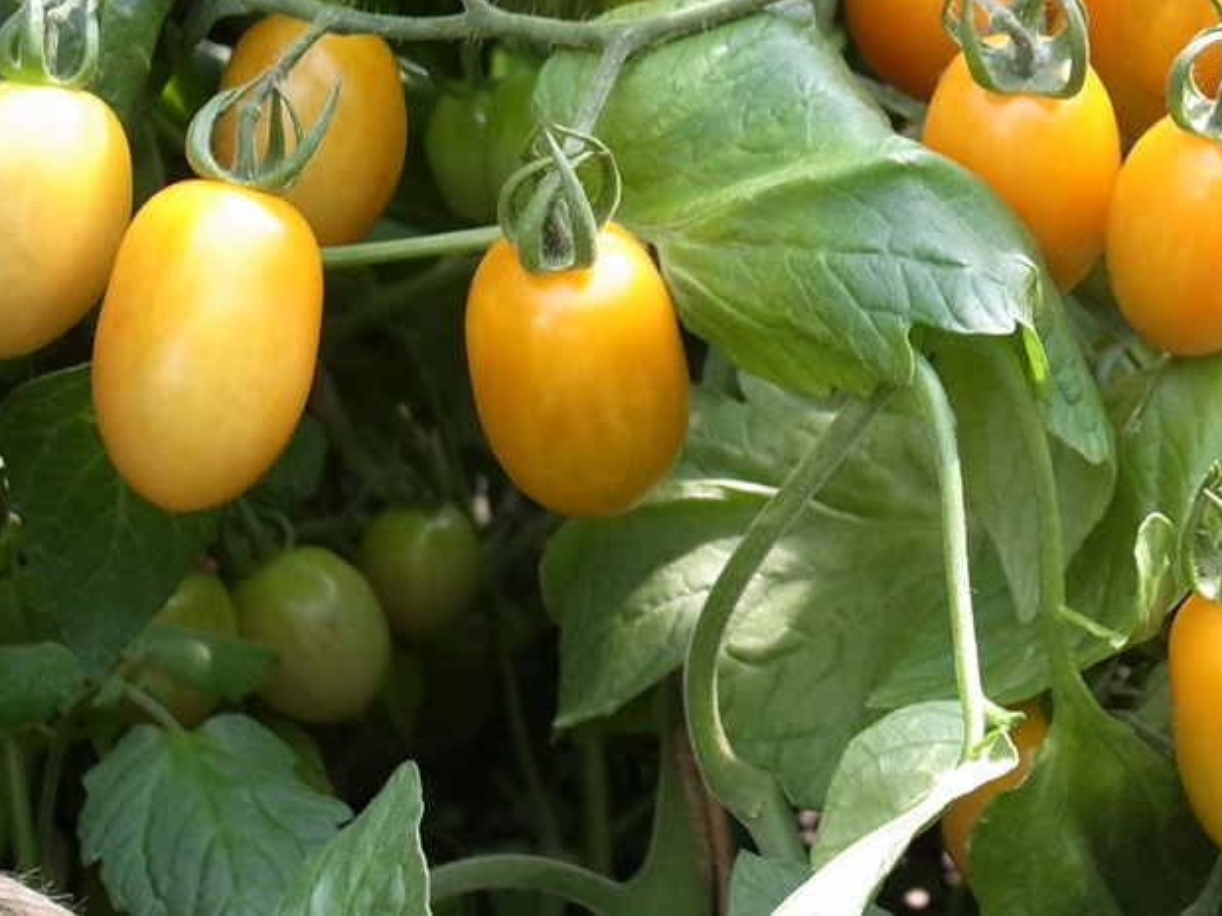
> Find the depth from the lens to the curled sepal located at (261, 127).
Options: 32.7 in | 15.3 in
15.3 in
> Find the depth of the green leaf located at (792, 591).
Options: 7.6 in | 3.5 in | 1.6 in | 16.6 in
16.6 in
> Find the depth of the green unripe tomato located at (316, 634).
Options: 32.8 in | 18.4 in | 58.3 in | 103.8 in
18.4 in
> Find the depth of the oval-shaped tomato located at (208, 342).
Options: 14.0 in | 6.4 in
14.0 in
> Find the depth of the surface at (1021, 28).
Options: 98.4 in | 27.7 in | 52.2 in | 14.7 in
14.7 in
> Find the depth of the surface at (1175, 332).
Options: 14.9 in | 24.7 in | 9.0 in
14.9 in
